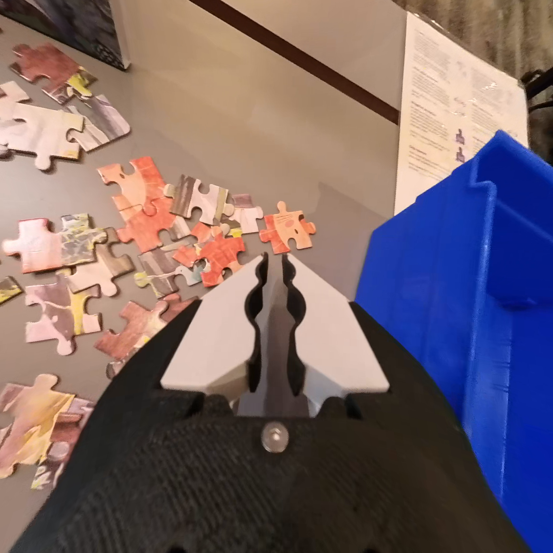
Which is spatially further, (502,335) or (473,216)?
(502,335)

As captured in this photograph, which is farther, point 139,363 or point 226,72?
point 226,72

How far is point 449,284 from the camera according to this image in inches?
4.30

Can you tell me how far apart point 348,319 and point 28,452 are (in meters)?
0.172

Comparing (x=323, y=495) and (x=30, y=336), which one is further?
(x=30, y=336)

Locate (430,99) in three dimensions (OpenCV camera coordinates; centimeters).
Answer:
(18.0, -20.7, 27.1)

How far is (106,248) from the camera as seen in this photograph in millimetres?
145

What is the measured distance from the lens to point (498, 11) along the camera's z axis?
1.893 meters

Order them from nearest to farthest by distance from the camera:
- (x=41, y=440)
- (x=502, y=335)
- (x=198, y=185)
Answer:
(x=41, y=440), (x=198, y=185), (x=502, y=335)

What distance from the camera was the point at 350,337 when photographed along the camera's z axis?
3.09 inches

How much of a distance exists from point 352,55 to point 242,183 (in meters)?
0.205

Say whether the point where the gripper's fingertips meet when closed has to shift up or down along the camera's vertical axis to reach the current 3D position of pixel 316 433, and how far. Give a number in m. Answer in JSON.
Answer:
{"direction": "down", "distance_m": 0.049}

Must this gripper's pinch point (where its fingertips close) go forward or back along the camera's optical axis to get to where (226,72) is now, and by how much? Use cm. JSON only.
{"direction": "forward", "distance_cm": 4.3}

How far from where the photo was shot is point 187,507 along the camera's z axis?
0.041 m

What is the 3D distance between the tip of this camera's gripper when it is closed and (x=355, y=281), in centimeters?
8.4

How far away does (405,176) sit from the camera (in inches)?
9.31

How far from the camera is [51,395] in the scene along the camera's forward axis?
4.89 inches

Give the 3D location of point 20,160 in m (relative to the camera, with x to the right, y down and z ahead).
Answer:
(-0.154, -0.070, 0.140)

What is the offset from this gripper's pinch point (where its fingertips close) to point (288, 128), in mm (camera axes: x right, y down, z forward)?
(11, -116, 52)

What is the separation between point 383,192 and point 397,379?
20.7 centimetres

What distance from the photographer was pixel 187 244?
0.161 meters

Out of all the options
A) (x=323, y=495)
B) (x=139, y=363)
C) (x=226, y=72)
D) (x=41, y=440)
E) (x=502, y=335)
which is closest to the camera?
(x=323, y=495)

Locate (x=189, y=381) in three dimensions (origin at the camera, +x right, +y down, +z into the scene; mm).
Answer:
(-24, 29, 65)

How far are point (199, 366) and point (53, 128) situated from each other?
18.3cm

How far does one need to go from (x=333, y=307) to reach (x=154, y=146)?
0.554 ft

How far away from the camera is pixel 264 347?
0.538ft

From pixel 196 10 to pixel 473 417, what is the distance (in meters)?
0.420
